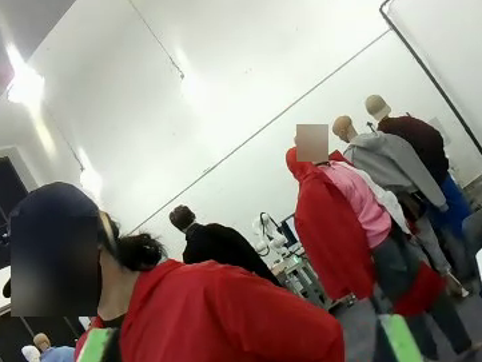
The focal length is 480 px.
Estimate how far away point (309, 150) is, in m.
2.598
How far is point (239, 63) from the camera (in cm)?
566.4
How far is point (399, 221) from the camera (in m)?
2.362
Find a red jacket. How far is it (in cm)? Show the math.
Pixel: (333, 239)
Endpoints: (299, 236), (353, 212)
Span in pixels = √((353 - 299)² + (236 - 212)²) = 59 px
Physical span ≈ 29.4 cm
Distance from the camera = focal length · physical span / span in pixels = 480 · 29.4 / 59 = 239.2 cm
